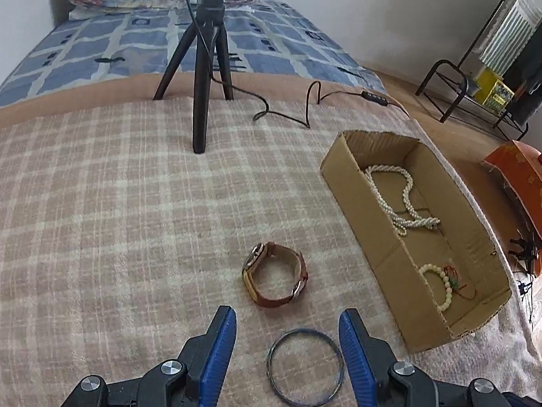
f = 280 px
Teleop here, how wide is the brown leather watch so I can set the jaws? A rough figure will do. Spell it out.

Two inches.

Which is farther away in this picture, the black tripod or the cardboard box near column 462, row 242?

The cardboard box.

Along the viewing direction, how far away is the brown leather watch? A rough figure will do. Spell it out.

Ten inches.

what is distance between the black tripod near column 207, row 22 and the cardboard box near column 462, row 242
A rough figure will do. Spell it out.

Seventeen inches.

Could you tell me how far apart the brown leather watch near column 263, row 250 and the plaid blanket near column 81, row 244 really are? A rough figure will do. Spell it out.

Seven inches.

